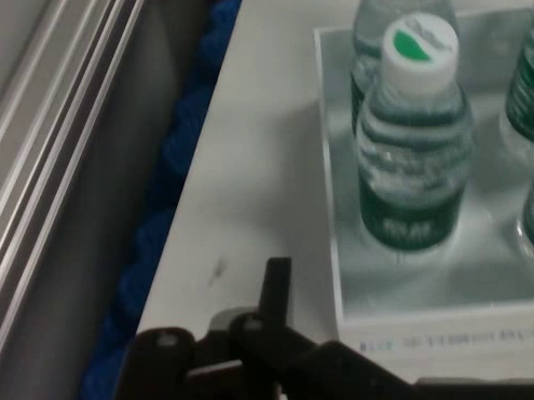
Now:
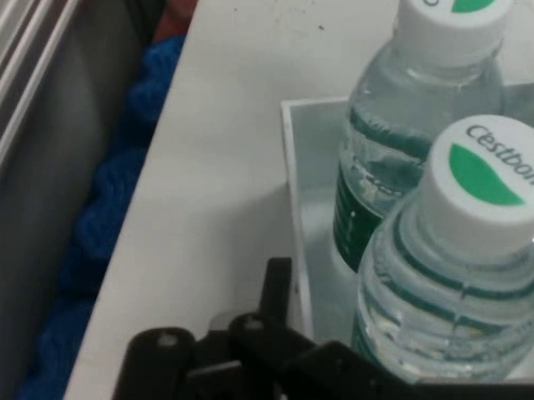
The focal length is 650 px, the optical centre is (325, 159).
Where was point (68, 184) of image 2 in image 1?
[151, 121]
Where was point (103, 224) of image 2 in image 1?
[181, 147]
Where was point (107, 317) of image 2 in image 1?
[192, 189]
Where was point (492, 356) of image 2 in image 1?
[435, 170]
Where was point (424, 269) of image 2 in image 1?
[386, 111]
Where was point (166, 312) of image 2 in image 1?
[233, 186]
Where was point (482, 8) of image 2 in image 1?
out of view
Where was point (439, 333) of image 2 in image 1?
[398, 155]
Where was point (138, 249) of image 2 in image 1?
[212, 144]
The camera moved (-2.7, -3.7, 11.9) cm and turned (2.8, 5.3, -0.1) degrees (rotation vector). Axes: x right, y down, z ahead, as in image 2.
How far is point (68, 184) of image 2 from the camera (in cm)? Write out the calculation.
In image 1: (151, 121)
Lens distortion: small
With the camera's turn undone = (151, 121) rotated by (-2.8, -5.3, 0.1) degrees = (85, 152)
Disparity in y = 152 − 184 = -32 px
Pixels from centre = 152 − 159 = -7 px
Depth = (focal length × move down − pixels from centre × move ahead) / disparity = (650 × (-3.7) − (-7) × 11.9) / (-32) = (-2405 − (-83.3)) / (-32) = -2321.7 / (-32) = 72.6 cm
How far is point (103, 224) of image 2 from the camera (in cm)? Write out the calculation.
In image 1: (181, 147)
Lens distortion: small
With the camera's turn undone = (181, 147) rotated by (-2.8, -5.3, 0.1) degrees = (116, 179)
Disparity in y = 179 − 224 = -45 px
Pixels from centre = 179 − 159 = 20 px
Depth = (focal length × move down − pixels from centre × move ahead) / disparity = (650 × (-3.7) − 20 × 11.9) / (-45) = (-2405 − 238) / (-45) = -2643 / (-45) = 58.7 cm
